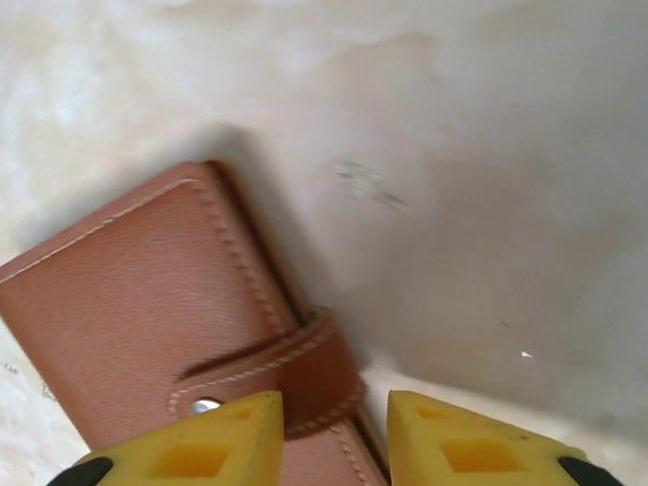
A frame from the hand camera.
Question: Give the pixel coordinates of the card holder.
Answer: (145,297)

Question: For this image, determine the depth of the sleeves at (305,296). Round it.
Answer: not in frame

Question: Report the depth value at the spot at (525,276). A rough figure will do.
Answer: roughly 89 mm

